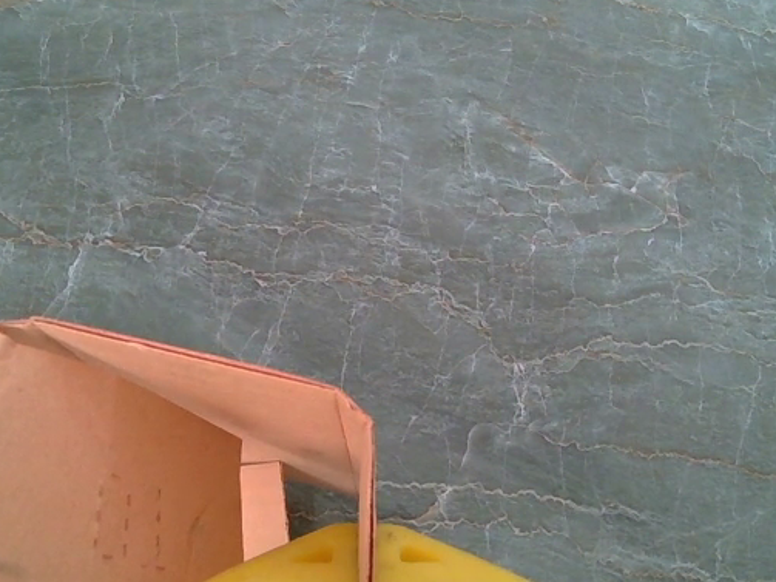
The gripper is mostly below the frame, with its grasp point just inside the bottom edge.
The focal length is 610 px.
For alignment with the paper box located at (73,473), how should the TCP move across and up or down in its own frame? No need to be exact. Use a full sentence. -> To point right at the paper box located at (73,473), I need to shift 43 mm left and 17 mm up.
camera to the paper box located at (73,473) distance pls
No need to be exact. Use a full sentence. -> The paper box located at (73,473) sits 85 mm from the camera.
